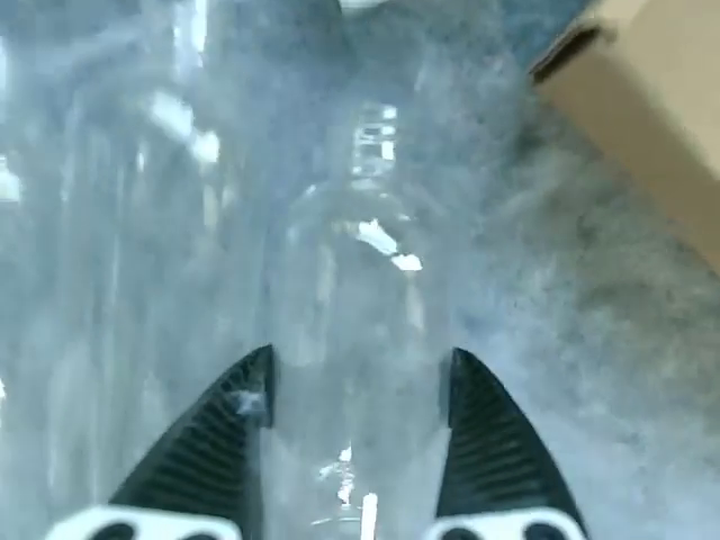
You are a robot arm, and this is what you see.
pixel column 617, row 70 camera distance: 85 millimeters
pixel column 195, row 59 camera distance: 127 millimeters
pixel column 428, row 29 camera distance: 123 millimeters
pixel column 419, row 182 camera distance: 128 millimeters
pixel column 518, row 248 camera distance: 129 millimeters
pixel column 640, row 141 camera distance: 99 millimeters
